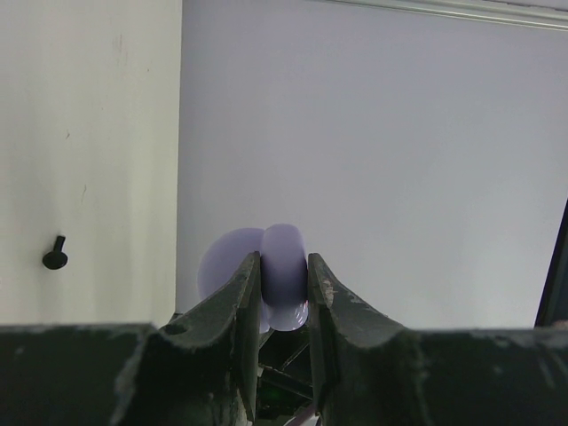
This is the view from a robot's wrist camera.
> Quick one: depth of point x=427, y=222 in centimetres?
80.4
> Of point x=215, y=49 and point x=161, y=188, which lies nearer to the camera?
point x=161, y=188
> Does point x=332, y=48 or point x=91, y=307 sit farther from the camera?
point x=332, y=48
